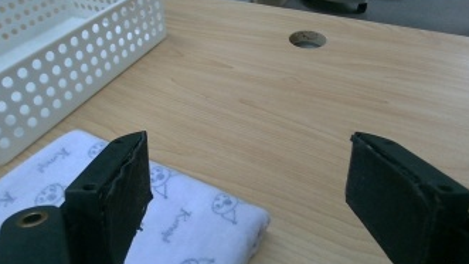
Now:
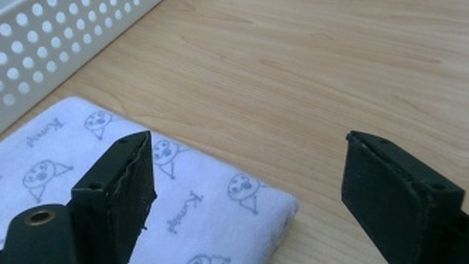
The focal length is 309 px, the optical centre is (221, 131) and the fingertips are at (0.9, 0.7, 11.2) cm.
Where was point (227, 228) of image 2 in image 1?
[211, 236]
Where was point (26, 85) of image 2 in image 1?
[34, 120]
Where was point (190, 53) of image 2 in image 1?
[179, 93]
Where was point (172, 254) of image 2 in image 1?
[165, 259]
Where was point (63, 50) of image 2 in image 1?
[67, 89]
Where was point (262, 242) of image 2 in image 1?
[240, 245]
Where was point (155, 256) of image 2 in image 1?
[151, 261]
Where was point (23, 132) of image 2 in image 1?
[34, 160]
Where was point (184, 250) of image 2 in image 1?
[176, 256]
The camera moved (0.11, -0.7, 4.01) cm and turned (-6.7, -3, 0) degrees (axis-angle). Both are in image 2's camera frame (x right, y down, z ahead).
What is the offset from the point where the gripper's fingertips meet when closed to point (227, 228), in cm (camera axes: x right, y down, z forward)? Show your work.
Same point in image 1: (211, 236)
Lens distortion: small
With the camera's turn undone = (211, 236) rotated by (6.7, 3, 0) degrees = (227, 197)
Disparity in y = 197 − 228 = -31 px
Pixels from centre = 197 − 131 = 66 px
Depth = (focal length × move down − pixels from centre × move ahead) / disparity = (309 × (-0.7) − 66 × 4.01) / (-31) = (-216.3 − 264.66) / (-31) = -480.96 / (-31) = 15.5 cm
Right of the camera = (x − centre x) × depth / focal length = (227 − 221) × 15.5 / 309 = 0.3 cm
Down from the camera = (y − centre y) × depth / focal length = (228 − 131) × 15.5 / 309 = 4.9 cm
From the fingertips = (right, down, depth) − fingertips = (0.3, 4.9, 15.5) − (0.9, 0.7, 11.2) = (-0.6, 4.2, 4.3) cm
Would closing now pinch that exact spot? no
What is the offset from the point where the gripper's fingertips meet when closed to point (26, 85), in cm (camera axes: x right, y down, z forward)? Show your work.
Same point in image 1: (34, 120)
Lens distortion: small
With the camera's turn undone = (34, 120) rotated by (6.7, 3, 0) degrees = (54, 84)
Disparity in x = 54 − 26 = 28 px
Pixels from centre = 54 − 221 = -167 px
Depth = (focal length × move right − pixels from centre × move ahead) / disparity = (309 × 0.11 − (-167) × 4.01) / 28 = (33.99 − (-669.67)) / 28 = 703.66 / 28 = 25.1 cm
Right of the camera ≈ -16.0 cm
Down from the camera ≈ -3.7 cm
From the fingertips = (right, down, depth) − fingertips = (-16.0, -3.7, 25.1) − (0.9, 0.7, 11.2) = (-16.9, -4.4, 13.9) cm
Would closing now pinch that exact spot? no
